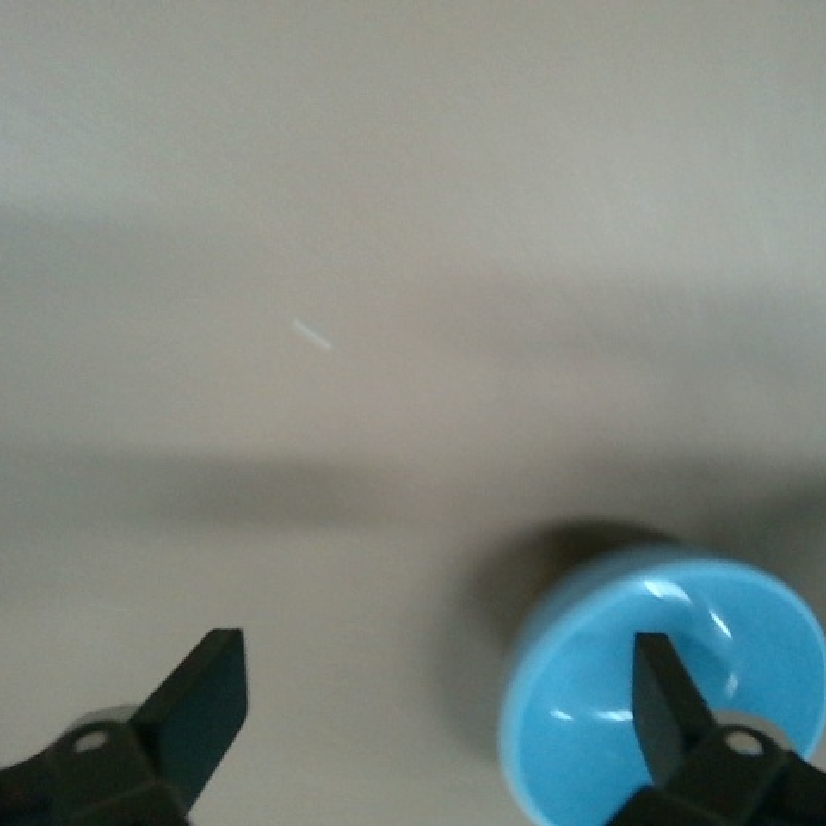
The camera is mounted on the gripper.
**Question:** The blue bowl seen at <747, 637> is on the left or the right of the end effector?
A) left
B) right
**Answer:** B

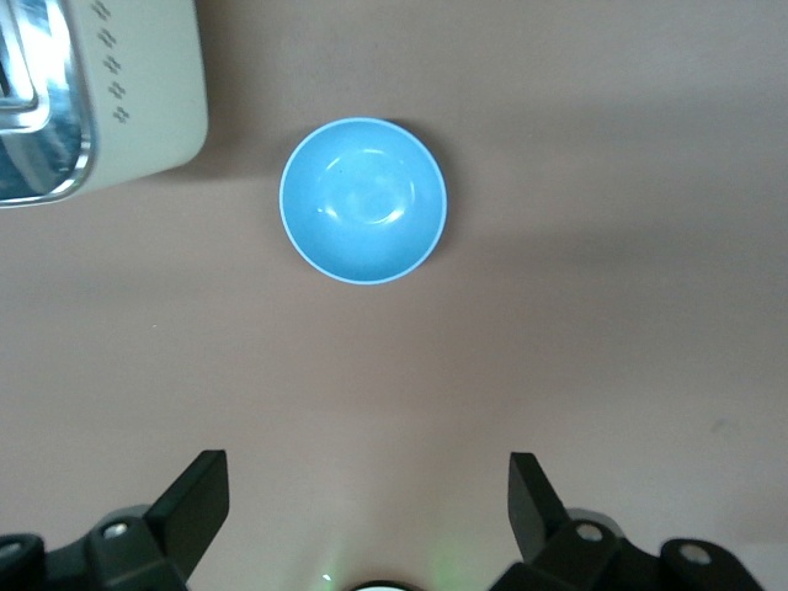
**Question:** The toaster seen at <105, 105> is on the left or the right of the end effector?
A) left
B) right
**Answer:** A

